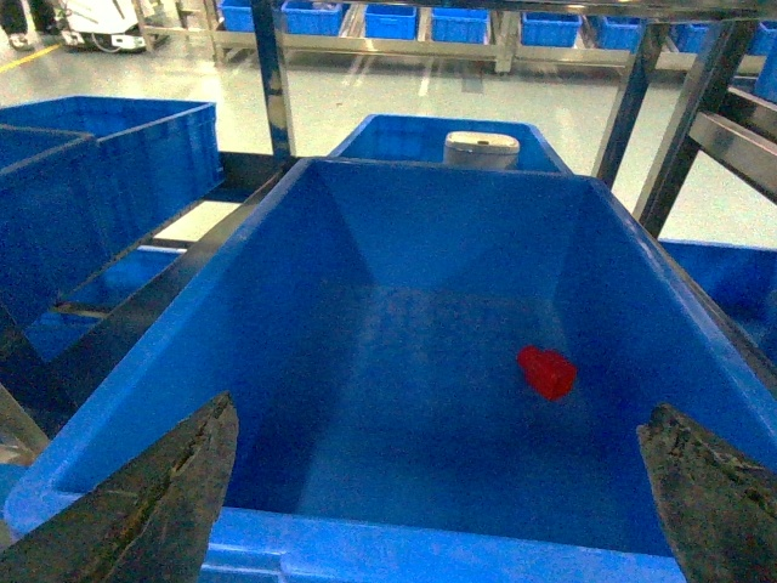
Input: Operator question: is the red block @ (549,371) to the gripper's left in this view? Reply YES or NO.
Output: NO.
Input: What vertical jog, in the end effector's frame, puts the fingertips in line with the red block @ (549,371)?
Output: Down by 0.235 metres.
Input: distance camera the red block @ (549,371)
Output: About 0.486 metres.
